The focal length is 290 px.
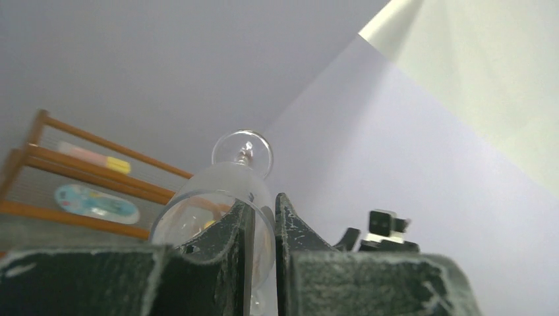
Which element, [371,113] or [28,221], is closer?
[28,221]

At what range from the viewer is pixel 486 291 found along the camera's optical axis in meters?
0.699

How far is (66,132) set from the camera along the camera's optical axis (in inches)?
19.43

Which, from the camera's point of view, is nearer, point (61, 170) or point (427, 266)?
point (427, 266)

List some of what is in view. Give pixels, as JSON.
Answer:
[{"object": "bowl", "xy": [221, 197]}]

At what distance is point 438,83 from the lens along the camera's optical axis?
0.894m

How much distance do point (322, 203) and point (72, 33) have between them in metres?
0.764

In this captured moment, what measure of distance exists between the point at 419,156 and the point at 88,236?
0.901 metres

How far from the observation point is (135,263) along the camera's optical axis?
0.108 ft

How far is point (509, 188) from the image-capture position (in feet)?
2.324

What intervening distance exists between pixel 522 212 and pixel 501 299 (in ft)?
0.711

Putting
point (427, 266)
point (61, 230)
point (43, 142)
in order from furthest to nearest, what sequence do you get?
1. point (61, 230)
2. point (43, 142)
3. point (427, 266)

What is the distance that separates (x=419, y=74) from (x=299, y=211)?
0.598 m

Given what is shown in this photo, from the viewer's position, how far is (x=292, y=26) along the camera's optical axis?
0.792m

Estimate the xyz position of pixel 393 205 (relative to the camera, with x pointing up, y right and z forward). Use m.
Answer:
(-0.132, 0.336, 0.828)

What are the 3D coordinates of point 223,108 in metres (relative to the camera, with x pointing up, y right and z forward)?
(0.158, -0.172, 0.881)

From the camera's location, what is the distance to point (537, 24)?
80.2cm

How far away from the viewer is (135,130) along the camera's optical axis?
74.9 cm
